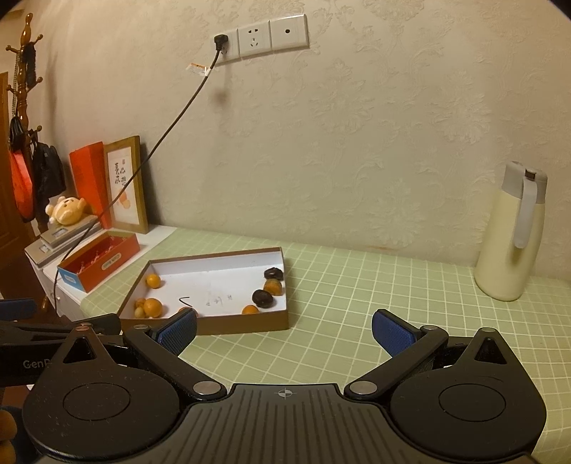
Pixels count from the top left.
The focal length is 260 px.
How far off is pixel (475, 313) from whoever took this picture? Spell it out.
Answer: Four hundred four millimetres
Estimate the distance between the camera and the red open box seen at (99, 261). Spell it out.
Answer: Six hundred eight millimetres
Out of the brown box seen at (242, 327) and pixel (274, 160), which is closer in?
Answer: The brown box seen at (242, 327)
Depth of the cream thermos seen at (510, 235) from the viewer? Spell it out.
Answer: Three hundred sixty millimetres
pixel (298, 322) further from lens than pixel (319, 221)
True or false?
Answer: False
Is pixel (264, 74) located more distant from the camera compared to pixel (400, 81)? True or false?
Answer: True
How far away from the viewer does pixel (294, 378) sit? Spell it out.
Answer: Three hundred fifty-four millimetres
